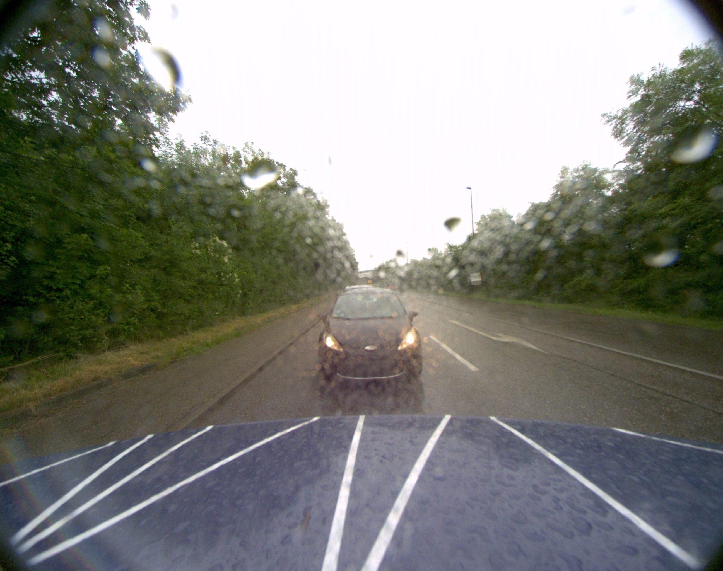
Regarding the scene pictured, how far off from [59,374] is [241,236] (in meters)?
9.03

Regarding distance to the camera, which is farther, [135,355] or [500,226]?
[500,226]

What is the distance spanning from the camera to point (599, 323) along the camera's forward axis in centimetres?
896

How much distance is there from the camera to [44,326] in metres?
4.25

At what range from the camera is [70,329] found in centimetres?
456

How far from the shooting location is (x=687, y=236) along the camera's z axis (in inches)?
334

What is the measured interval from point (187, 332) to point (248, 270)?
4.21 m

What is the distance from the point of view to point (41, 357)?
4408 millimetres

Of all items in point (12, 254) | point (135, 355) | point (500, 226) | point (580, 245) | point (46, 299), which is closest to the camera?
point (12, 254)

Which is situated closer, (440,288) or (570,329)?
(570,329)

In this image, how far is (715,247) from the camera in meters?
7.71

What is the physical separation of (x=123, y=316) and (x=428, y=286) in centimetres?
3945

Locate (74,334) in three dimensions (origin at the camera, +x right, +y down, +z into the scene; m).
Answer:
(-5.23, 0.83, 4.61)

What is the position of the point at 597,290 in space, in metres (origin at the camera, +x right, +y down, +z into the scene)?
(12.25, 0.12, 13.25)

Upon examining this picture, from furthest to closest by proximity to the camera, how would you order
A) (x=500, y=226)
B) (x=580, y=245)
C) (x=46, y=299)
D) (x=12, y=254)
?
(x=500, y=226), (x=580, y=245), (x=46, y=299), (x=12, y=254)

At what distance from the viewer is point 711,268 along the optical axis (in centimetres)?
786

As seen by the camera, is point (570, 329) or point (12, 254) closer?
point (12, 254)

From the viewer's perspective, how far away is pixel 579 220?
13.9m

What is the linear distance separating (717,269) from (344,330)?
44.5ft

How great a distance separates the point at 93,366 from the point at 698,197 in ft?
53.9

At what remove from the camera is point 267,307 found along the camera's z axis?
14.4 metres

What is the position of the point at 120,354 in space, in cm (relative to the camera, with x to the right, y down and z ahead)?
(-530, 145, 554)

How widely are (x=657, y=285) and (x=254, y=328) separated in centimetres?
1489
